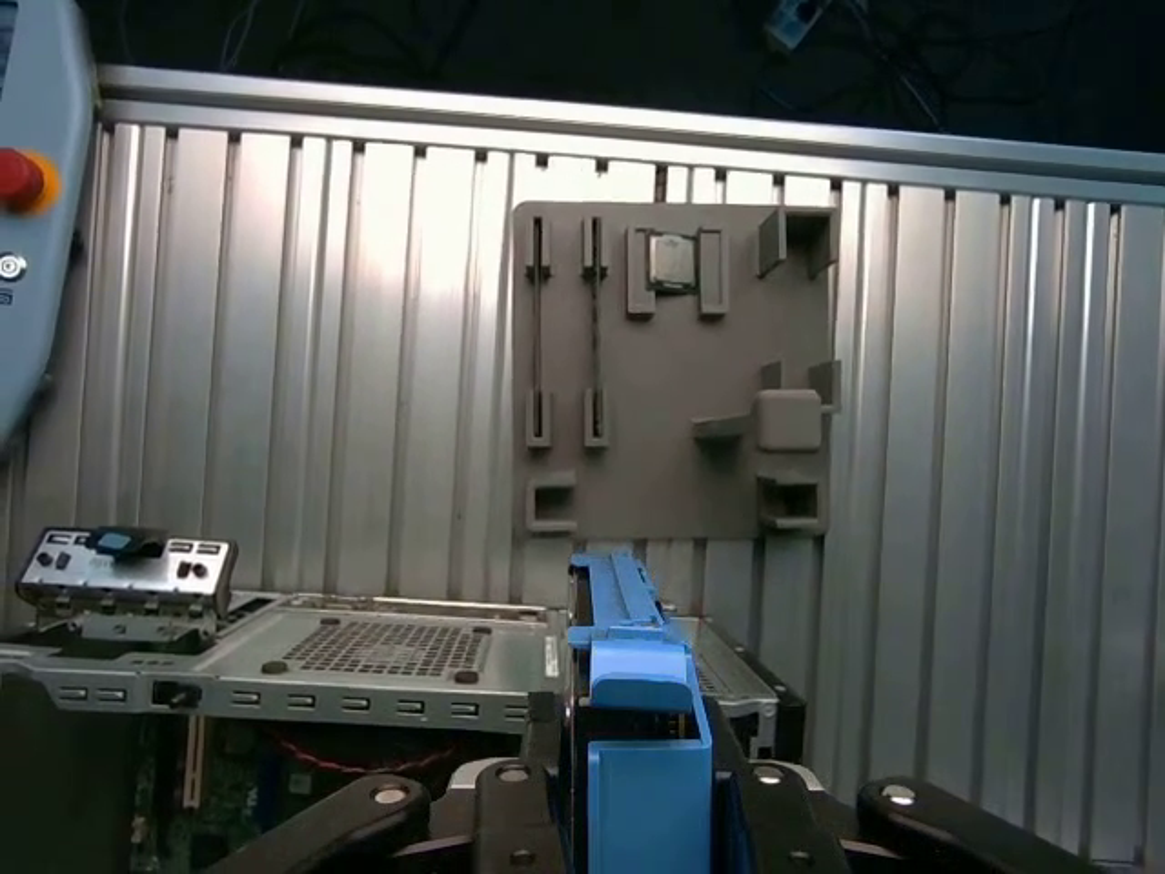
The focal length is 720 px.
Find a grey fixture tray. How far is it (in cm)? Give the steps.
Pixel: (678, 390)
Opposite edges: (676, 206), (676, 536)
Size in the image = 536 − 206 = 330 px
Actual size ≈ 21.5 cm
Depth = focal length × actual size / size in the image = 720 × 21.5 / 330 = 46.9 cm
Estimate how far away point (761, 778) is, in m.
0.108
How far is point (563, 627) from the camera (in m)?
0.420
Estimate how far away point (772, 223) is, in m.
0.445
